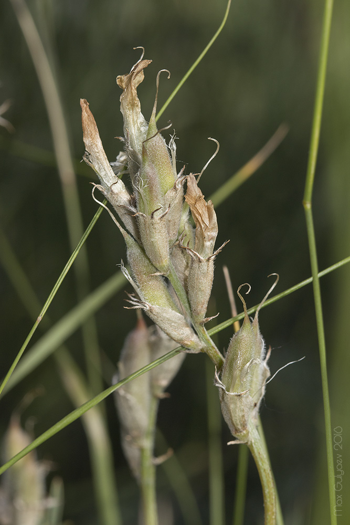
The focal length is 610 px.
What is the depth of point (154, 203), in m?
0.07
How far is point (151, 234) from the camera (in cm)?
7.0
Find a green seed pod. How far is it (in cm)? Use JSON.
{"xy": [244, 375], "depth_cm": 7.2}
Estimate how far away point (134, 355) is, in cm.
9.9
